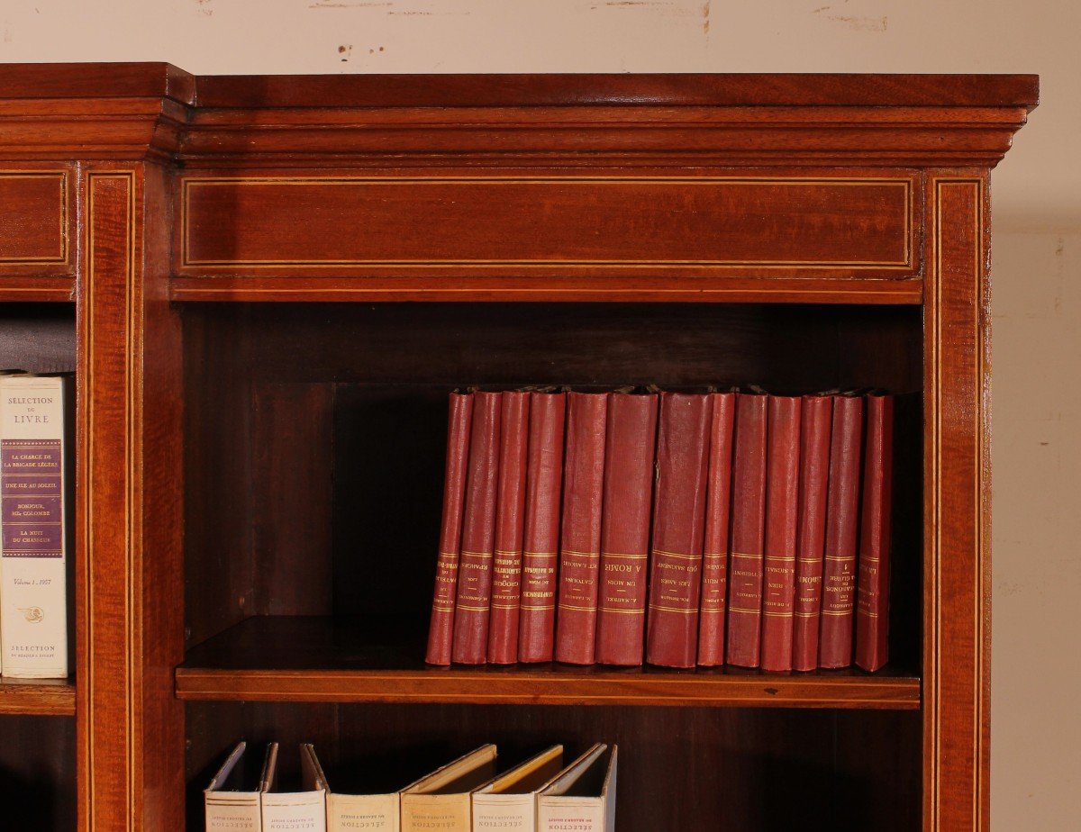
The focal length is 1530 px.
The camera sees the lower shelf with books near column 404, row 675 at a depth of 102 centimetres.
The distance between the lens and the shelf edge near column 544, row 690 is 101 centimetres.
The scene depth at the surface at column 869, row 242 is 99 centimetres.
The book cover near column 780, row 531 appears at a camera distance of 102 centimetres.
Measured from the camera, the surface at column 712, row 319 sits behind the surface at column 458, row 499 by 17 centimetres.
The camera sees the surface at column 704, row 664 at a depth of 103 centimetres.
distance from the book cover near column 780, row 531 to the surface at column 458, row 499 is roughly 22 centimetres
